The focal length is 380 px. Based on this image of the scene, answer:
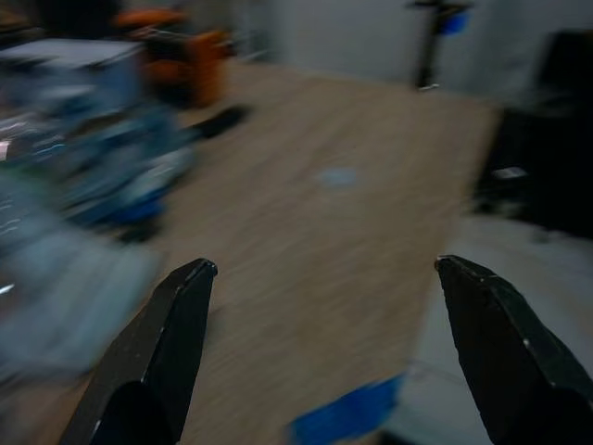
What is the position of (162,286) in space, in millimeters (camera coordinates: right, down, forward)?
(-31, 15, 86)

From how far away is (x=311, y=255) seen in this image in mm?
260

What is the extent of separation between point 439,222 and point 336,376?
0.154 m

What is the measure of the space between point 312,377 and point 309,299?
2.01 inches

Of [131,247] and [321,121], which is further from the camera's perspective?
[321,121]

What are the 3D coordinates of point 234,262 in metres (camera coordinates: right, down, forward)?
(-0.044, 0.028, 0.256)

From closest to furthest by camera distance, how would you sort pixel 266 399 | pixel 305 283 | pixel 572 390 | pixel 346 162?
pixel 572 390 < pixel 266 399 < pixel 305 283 < pixel 346 162

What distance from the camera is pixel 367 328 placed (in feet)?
0.693

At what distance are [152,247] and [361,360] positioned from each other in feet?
0.525

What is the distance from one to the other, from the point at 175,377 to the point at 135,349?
11 mm

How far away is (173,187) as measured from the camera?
32.4 cm

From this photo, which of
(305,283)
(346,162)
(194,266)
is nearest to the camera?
(194,266)

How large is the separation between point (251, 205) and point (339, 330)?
137mm

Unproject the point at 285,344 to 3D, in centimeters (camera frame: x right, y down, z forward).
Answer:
(-0.8, 6.7, 20.4)

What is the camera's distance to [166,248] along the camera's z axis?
26.5cm

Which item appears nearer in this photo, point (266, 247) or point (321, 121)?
point (266, 247)

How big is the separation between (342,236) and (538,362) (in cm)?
20.9

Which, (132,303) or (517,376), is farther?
(132,303)

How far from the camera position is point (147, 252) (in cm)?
25.3

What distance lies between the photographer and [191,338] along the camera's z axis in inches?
3.38

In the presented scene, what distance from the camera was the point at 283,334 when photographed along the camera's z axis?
8.26 inches

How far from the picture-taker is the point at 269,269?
0.250 m

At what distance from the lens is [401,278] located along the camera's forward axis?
24.1cm
